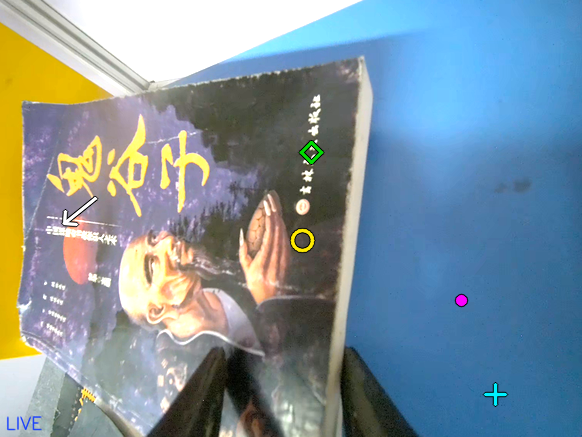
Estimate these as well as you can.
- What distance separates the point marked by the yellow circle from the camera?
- approximately 0.082 meters
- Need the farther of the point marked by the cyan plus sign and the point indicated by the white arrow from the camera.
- the point indicated by the white arrow
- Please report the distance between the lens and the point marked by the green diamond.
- approximately 0.085 meters
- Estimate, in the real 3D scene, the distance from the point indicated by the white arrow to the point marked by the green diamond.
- approximately 0.156 meters
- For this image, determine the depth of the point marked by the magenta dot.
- approximately 0.094 meters
